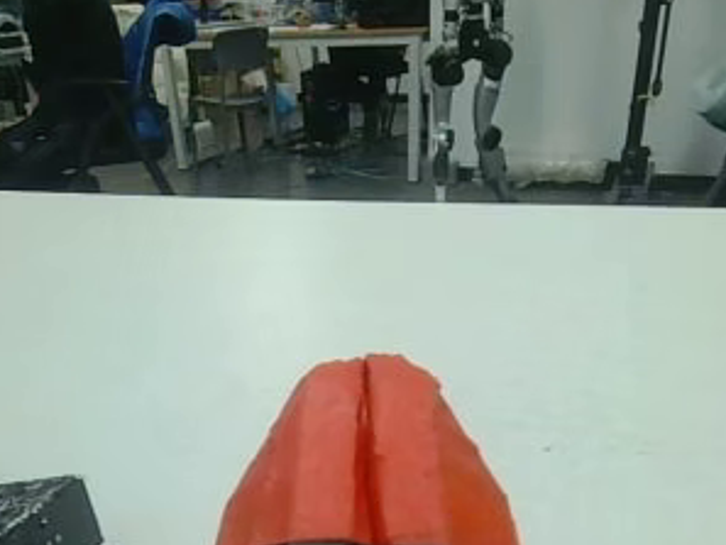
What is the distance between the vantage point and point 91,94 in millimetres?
2434

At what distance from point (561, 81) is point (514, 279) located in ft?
9.113

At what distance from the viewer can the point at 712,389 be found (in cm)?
34.8

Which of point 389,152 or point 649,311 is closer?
point 649,311

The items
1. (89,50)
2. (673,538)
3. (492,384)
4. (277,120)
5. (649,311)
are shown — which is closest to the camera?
(673,538)

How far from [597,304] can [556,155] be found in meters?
2.835

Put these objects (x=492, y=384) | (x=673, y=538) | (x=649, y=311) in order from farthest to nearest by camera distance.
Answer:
(x=649, y=311)
(x=492, y=384)
(x=673, y=538)

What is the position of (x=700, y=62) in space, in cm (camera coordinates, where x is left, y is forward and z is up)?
(-120.1, 283.9, 72.5)

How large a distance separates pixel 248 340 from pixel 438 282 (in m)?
0.141

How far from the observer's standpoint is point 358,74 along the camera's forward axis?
12.245ft

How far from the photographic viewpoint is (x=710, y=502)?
10.50 inches

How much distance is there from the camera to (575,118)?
3.109 meters

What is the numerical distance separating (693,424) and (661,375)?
46 millimetres

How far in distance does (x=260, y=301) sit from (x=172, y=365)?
96 millimetres

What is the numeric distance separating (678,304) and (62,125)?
2318 millimetres

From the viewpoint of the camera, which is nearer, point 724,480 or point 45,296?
point 724,480

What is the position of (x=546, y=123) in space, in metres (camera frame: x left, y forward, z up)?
(-0.736, 3.150, 0.577)

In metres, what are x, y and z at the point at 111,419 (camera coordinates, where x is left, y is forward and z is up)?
(0.120, 0.340, -0.069)

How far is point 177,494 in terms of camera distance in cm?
28.2

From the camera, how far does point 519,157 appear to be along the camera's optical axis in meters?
3.227

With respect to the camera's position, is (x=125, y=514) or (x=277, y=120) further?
(x=277, y=120)

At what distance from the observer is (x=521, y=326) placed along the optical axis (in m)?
0.427

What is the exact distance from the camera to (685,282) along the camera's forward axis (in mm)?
479
